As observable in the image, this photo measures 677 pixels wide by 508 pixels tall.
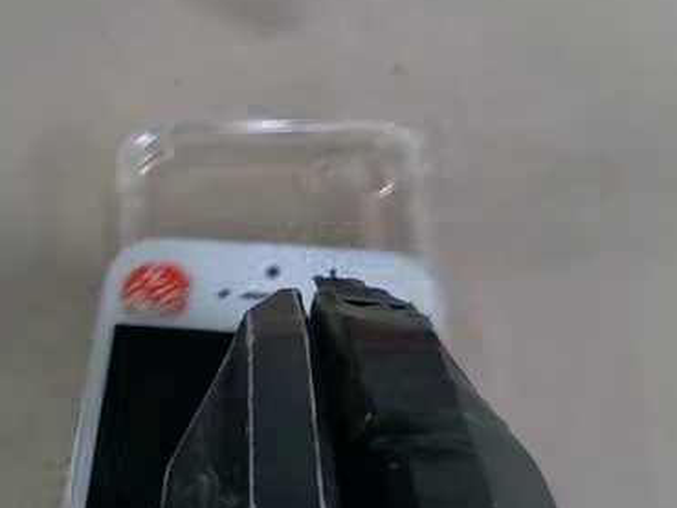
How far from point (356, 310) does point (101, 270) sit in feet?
0.230

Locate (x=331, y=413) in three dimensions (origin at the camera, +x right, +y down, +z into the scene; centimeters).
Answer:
(-0.1, 1.5, 6.8)

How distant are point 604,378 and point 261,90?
0.285 ft

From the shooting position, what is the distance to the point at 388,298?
8.7 cm

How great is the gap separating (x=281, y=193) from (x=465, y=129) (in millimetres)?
41

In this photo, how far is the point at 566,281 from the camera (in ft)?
0.458

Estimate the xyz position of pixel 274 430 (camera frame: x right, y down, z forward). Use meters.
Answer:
(-0.006, 0.015, 0.063)

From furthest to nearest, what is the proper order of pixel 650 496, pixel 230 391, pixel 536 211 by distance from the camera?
pixel 536 211
pixel 650 496
pixel 230 391

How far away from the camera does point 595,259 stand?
0.467ft

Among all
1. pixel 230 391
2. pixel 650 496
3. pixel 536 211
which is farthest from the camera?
pixel 536 211

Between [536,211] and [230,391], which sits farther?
[536,211]

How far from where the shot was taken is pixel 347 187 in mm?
146

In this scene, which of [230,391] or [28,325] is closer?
[230,391]

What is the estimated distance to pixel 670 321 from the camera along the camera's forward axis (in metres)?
0.138

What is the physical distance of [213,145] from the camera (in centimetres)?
14.7

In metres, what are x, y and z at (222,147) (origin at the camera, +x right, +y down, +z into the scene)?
(-0.024, -0.022, 0.147)

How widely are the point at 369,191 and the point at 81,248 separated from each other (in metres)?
0.057

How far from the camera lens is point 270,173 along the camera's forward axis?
0.145m

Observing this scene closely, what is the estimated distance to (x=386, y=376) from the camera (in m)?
0.068

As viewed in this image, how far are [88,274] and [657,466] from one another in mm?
103

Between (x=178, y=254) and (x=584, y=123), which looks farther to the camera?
(x=584, y=123)

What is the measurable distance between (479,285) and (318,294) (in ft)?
0.198

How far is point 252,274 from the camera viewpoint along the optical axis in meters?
0.130
